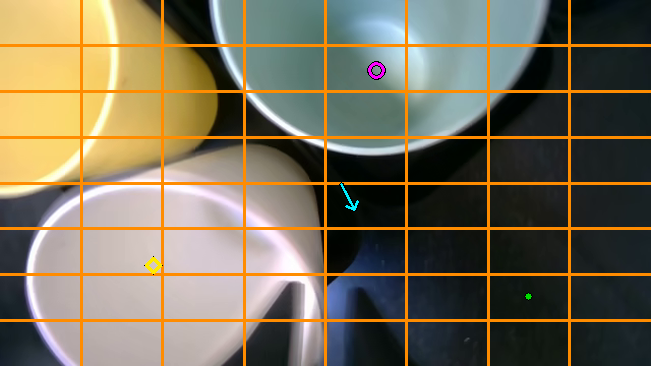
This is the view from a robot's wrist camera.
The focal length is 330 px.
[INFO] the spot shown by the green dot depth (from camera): 6 in.
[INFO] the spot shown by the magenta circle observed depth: 6 in.
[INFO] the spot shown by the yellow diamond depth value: 4 in.
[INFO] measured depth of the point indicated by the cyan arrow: 7 in.
